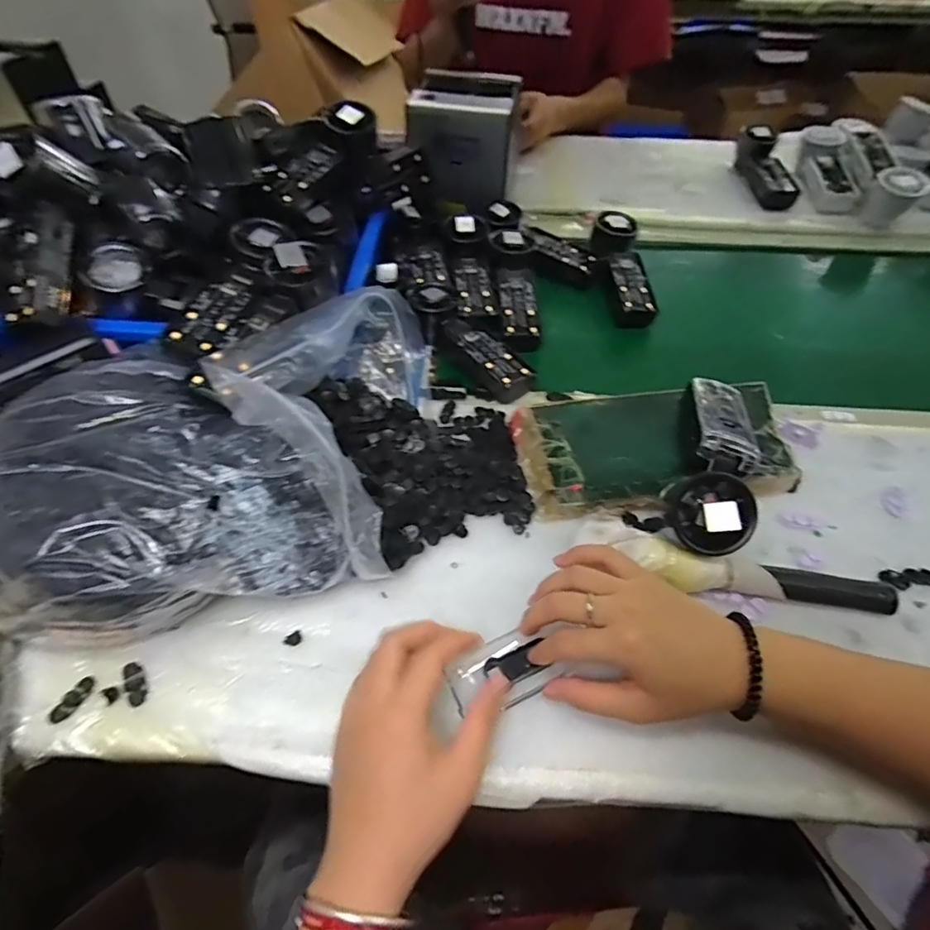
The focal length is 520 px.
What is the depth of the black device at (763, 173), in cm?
75.2
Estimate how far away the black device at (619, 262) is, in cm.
62.4
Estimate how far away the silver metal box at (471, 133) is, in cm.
66.9
